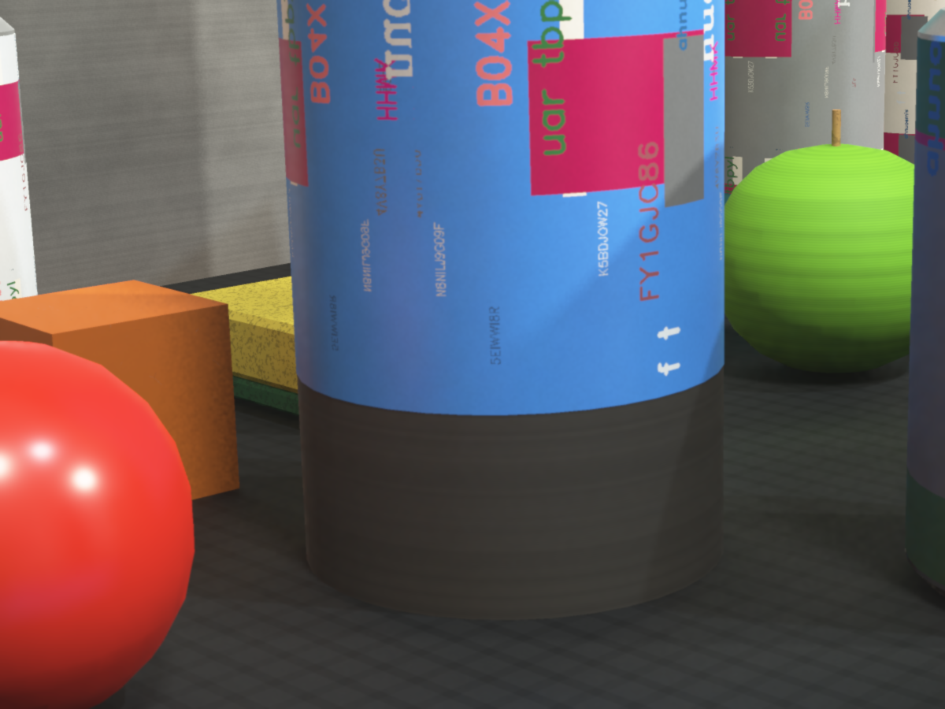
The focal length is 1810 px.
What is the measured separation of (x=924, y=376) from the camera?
0.338 metres

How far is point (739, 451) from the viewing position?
448mm

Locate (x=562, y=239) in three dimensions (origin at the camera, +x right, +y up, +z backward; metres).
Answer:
(0.016, 0.021, -0.326)

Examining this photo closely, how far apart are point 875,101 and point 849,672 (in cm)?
32.2

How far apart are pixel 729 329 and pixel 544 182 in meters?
0.271

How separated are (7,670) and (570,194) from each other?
127mm

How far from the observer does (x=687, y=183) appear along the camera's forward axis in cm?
33.9

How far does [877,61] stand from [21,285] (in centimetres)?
29.0

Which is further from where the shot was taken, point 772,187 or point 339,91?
point 772,187

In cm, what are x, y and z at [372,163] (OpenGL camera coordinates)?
(-1.8, 3.5, -33.0)

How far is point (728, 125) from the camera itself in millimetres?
598

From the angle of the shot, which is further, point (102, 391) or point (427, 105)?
point (427, 105)

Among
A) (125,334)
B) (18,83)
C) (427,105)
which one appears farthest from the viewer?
(18,83)

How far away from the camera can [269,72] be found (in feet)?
2.769

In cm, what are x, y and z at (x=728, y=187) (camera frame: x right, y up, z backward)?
(8.5, 5.6, -60.3)

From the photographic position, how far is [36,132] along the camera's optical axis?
765 millimetres

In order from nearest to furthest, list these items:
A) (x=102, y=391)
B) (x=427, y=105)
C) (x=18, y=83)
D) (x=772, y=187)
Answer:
(x=102, y=391) → (x=427, y=105) → (x=18, y=83) → (x=772, y=187)

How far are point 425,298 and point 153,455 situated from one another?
0.212 ft

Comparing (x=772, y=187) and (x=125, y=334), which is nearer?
(x=125, y=334)

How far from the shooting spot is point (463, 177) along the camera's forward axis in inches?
12.74

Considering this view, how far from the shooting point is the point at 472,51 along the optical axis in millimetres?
318

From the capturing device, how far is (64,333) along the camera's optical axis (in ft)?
1.295

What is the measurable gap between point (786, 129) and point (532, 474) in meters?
0.284
